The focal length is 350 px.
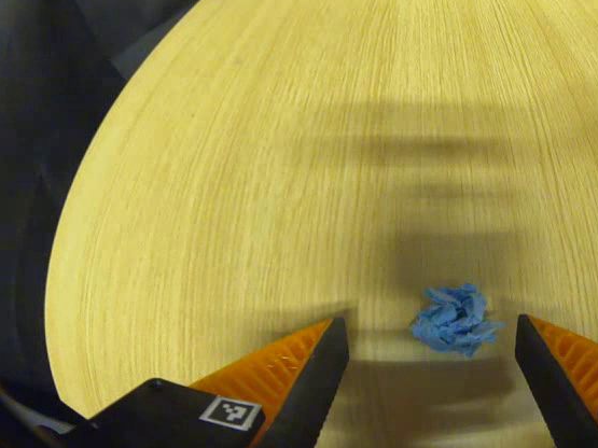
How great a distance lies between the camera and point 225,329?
0.188 meters

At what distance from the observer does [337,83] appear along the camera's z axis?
23.4 centimetres

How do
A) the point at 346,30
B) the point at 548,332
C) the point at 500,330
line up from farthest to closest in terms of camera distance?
the point at 346,30 → the point at 500,330 → the point at 548,332

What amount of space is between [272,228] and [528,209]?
0.147m

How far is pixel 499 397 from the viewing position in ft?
0.426

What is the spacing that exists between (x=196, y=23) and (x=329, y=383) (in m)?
0.422

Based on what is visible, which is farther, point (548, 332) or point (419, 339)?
point (419, 339)

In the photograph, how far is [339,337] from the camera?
0.153 meters

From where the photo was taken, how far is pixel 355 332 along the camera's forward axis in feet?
0.546

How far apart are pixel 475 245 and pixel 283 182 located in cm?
12.0

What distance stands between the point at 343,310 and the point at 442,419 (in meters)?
0.082

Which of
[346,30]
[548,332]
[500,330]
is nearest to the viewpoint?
[548,332]

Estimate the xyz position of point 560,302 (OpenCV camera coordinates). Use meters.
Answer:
(0.127, 0.051, 0.135)

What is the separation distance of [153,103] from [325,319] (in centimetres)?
25.9

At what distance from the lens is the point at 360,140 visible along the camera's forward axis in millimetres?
208

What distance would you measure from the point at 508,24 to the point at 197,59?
30.1cm

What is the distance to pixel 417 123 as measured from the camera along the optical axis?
0.200 metres

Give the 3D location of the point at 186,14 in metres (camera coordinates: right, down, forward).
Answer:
(-0.179, -0.290, 0.365)

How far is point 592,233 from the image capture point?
14.0 centimetres

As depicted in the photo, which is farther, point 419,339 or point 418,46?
point 418,46

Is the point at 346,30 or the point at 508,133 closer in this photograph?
the point at 508,133

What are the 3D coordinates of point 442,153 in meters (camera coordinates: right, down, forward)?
(0.084, -0.048, 0.188)

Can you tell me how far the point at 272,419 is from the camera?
8.6 cm
